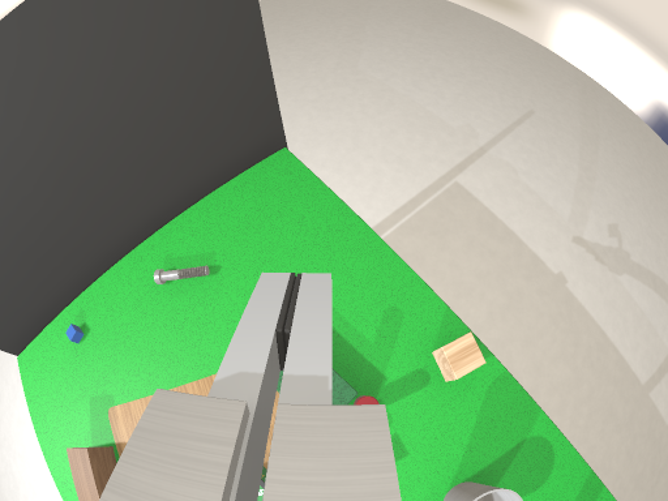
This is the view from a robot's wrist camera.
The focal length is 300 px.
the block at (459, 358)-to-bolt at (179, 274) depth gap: 3.8 inches
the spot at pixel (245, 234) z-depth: 19.0 inches
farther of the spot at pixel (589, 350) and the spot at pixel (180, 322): The spot at pixel (589, 350)
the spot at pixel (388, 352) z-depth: 15.3 inches
